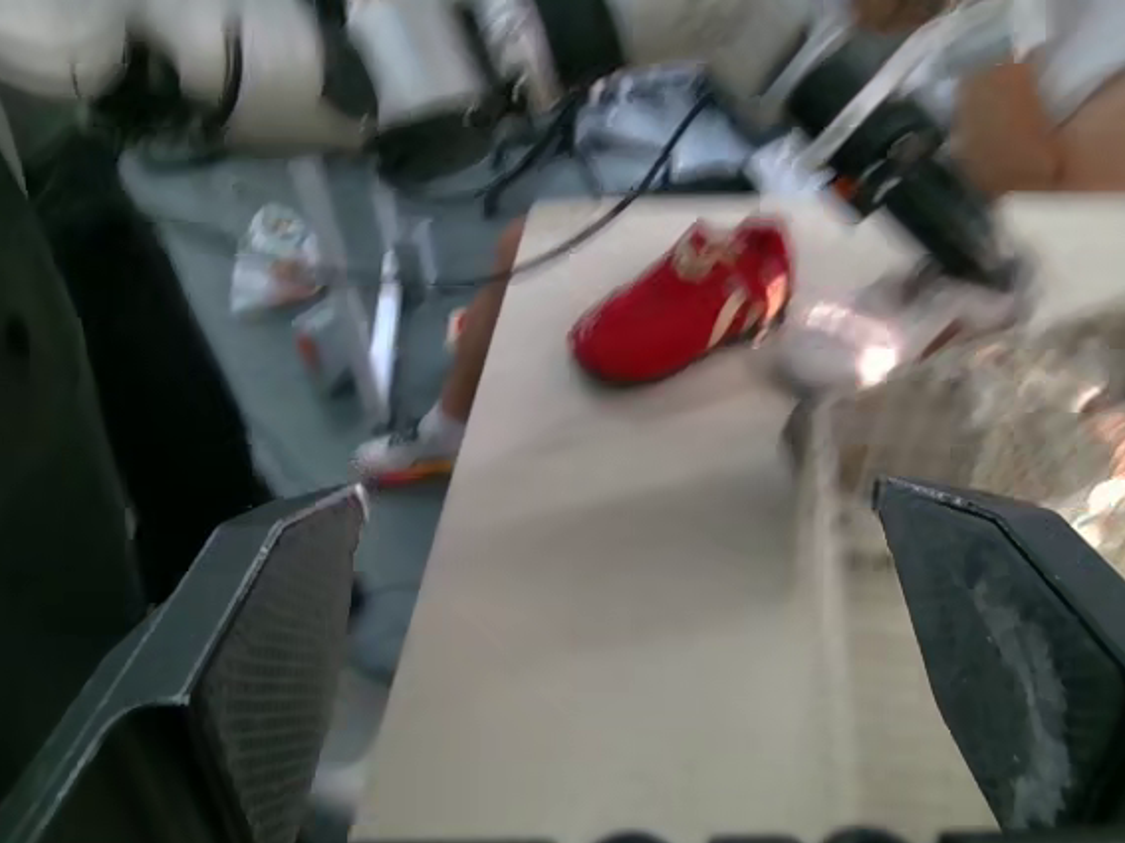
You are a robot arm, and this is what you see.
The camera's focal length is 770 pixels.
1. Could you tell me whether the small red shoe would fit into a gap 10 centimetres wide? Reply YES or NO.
YES
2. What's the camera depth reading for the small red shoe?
About 46.4 centimetres.
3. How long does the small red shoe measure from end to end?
Around 14.9 centimetres long.
